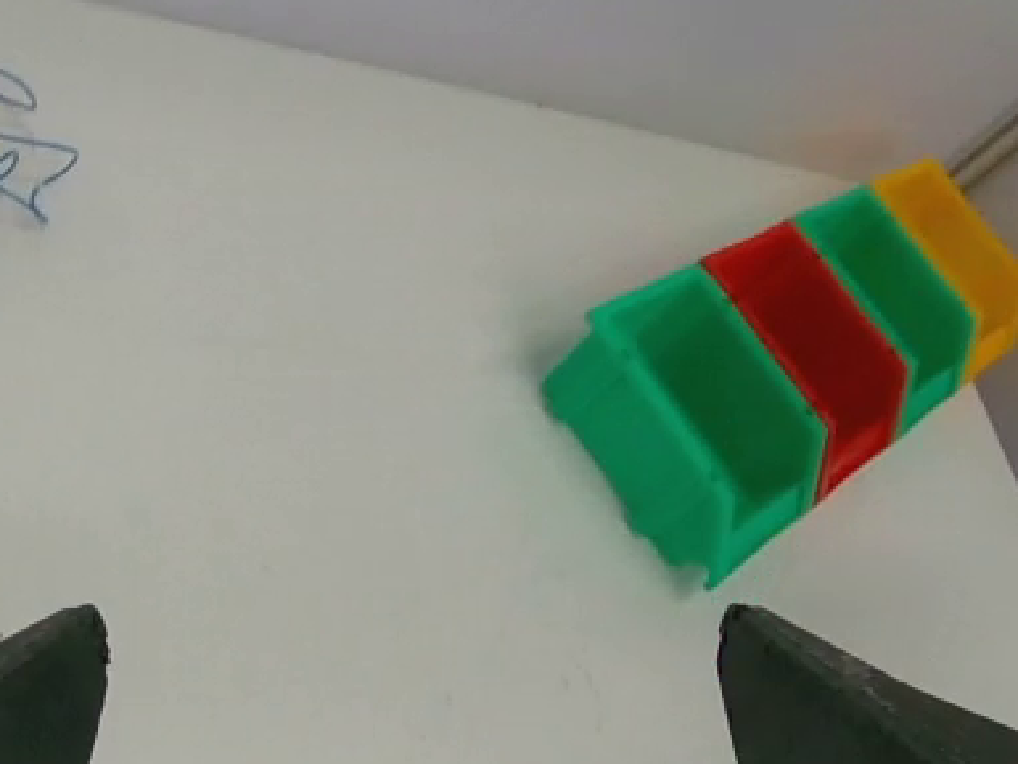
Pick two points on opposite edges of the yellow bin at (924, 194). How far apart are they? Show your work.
True span: about 17.4 cm
Opposite edges: (920, 165), (1006, 350)
Apparent span = sqrt((1006 - 920)^2 + (350 - 165)^2) = 204 px
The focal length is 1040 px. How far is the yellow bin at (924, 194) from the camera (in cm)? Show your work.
Depth = focal length * true span / apparent span = 1040 * 17.4 / 204 = 88.7 cm
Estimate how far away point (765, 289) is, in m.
0.778
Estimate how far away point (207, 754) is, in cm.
49.0
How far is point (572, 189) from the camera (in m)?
0.785
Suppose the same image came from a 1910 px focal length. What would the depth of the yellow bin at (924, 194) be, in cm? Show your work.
Depth = focal length * true span / apparent span = 1910 * 17.4 / 204 = 162.9 cm
